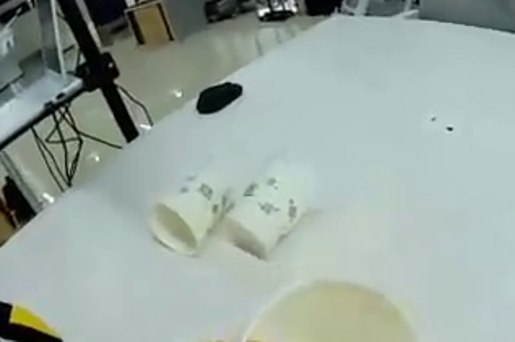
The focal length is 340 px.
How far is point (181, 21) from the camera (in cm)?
451.6
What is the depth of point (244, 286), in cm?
31.6
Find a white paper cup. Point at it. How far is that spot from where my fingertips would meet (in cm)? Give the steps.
Where the fingertips would meet: pixel (261, 312), depth ≈ 12.8 cm
White paper cup: pixel (272, 206), depth ≈ 31.8 cm
Ahead = object depth − fingertip depth = 31.8 − 12.8 = 19.0 cm
Right of the fingertips ≈ 2.5 cm
Down from the fingertips ≈ -2.4 cm
Straight-line distance = √(ahead² + right² + down²) = √(19.0² + 2.5² + (-2.4)²) = 19.3 cm
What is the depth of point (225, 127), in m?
0.576
